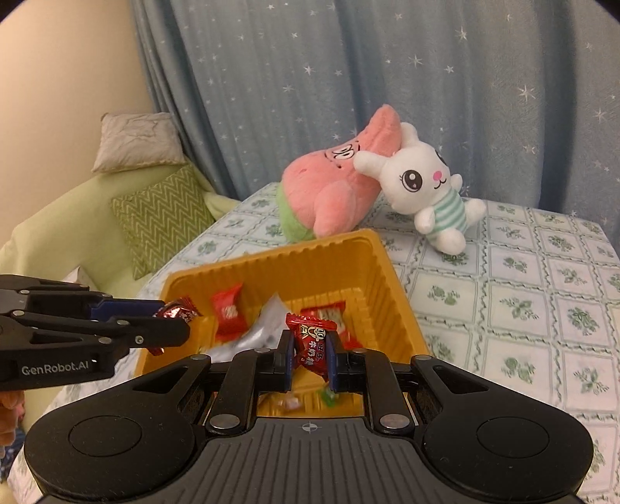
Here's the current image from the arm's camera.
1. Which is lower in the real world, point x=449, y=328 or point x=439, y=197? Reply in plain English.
Point x=449, y=328 is lower.
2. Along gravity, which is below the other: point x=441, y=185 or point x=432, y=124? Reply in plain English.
It's point x=441, y=185.
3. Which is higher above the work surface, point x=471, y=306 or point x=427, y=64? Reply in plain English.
Point x=427, y=64 is higher.
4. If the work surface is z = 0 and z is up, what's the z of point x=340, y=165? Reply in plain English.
It's 4.6 inches up.
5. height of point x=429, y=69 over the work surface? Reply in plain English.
It's 9.7 inches up.
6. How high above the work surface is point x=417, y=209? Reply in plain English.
Its height is 2.6 inches.
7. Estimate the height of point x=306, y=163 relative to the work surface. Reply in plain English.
Its height is 4.9 inches.
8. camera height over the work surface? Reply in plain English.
It's 10.0 inches up.
